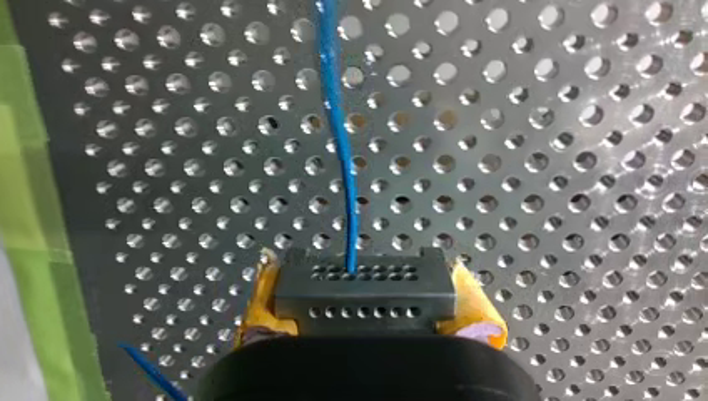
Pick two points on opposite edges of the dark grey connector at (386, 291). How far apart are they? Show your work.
Actual size ≈ 4.1 cm
Endpoints: (274, 291), (455, 291)
Size in the image = 455 − 274 = 181 px
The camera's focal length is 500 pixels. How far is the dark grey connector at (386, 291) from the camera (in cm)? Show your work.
Distance = focal length × actual size ÷ size in the image = 500 × 4.1 ÷ 181 = 11.3 cm
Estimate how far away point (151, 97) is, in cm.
23.3
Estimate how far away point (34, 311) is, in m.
0.297
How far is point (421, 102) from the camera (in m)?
0.221
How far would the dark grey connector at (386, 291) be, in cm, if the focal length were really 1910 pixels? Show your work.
Distance = focal length × actual size ÷ size in the image = 1910 × 4.1 ÷ 181 = 43.3 cm
